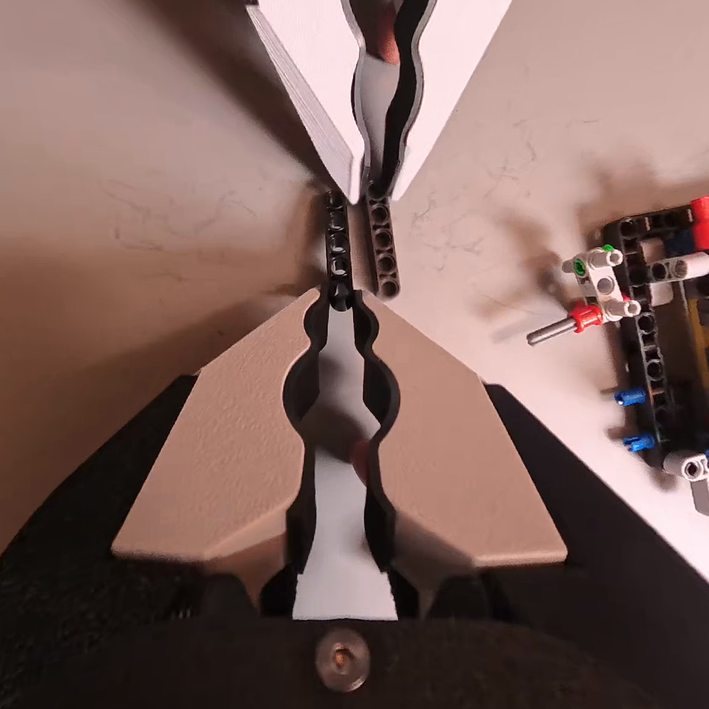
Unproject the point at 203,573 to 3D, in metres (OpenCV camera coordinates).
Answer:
(-0.020, 0.029, 0.063)

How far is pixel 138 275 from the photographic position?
0.485ft

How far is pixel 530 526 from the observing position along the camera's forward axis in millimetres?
69

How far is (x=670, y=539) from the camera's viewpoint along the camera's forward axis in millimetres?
170

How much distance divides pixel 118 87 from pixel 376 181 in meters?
0.089

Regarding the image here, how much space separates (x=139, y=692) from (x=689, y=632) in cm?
6.3

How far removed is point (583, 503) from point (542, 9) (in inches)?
6.83

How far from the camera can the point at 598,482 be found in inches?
3.00

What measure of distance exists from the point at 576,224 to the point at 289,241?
101mm

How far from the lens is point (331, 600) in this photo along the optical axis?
0.516 feet

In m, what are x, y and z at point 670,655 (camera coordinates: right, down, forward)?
(0.036, 0.034, 0.056)

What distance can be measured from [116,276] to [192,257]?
0.025 meters

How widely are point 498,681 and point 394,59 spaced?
6.68 inches

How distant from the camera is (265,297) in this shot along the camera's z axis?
153 millimetres

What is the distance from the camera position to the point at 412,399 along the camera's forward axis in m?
0.092

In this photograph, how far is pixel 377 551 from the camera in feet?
0.262

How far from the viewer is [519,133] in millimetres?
161

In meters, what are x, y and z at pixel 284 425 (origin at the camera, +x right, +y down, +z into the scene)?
(-0.013, 0.013, 0.085)
